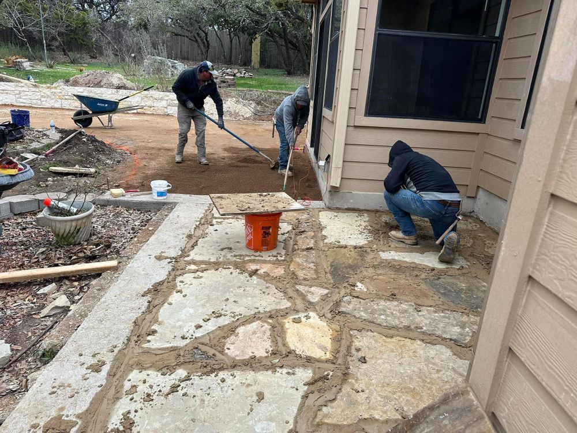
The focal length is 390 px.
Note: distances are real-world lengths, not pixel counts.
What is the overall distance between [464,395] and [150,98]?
556 inches

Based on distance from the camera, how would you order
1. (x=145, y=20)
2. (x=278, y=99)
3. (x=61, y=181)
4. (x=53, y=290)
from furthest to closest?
(x=145, y=20) > (x=278, y=99) > (x=61, y=181) > (x=53, y=290)

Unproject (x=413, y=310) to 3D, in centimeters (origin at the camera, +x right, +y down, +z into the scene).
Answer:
(87, 66, 270)

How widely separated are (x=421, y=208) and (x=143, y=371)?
104 inches

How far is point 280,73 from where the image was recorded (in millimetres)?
21609

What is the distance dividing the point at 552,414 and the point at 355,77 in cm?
377

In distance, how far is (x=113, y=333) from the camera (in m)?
2.25

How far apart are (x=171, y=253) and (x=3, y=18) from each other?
2280cm

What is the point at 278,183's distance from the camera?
18.9 feet

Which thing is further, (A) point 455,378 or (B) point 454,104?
(B) point 454,104

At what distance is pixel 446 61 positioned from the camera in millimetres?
4168

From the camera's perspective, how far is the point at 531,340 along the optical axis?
1014mm

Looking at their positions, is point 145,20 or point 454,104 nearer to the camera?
point 454,104

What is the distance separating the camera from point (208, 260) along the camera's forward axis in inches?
127

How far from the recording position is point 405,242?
3789mm

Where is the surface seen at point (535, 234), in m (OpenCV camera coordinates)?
(0.64, 0.05, 1.00)

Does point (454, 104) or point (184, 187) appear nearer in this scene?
point (454, 104)

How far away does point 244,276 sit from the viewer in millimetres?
2992

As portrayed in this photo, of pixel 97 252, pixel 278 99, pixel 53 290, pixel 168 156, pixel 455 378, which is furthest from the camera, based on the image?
pixel 278 99

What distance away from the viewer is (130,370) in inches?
78.3

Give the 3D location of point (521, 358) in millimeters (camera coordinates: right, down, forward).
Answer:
(634, 387, 1050)

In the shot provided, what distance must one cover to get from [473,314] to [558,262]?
1954mm

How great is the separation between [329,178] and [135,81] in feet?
43.7
